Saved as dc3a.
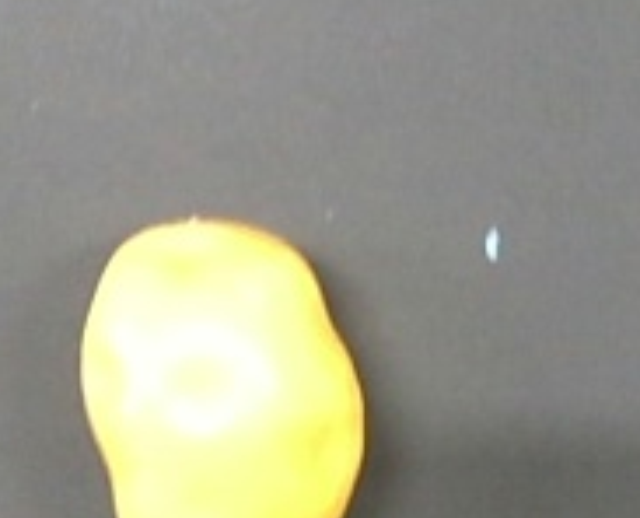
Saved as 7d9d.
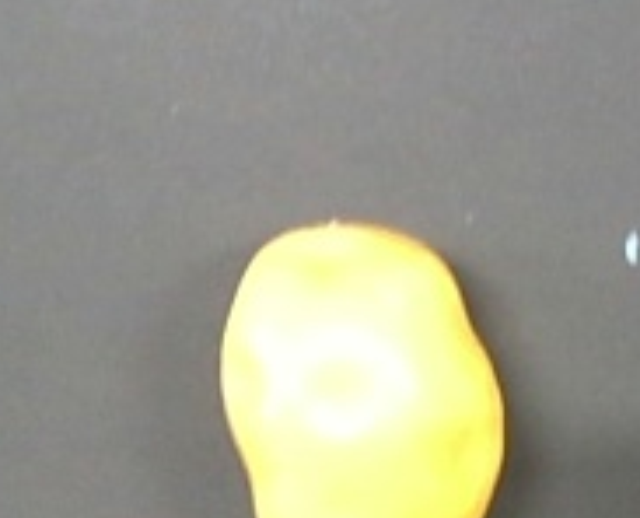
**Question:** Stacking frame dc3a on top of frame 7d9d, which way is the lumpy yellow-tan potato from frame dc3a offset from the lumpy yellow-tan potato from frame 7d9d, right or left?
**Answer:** left

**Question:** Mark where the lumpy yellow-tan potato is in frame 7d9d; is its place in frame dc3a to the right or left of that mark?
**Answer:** left

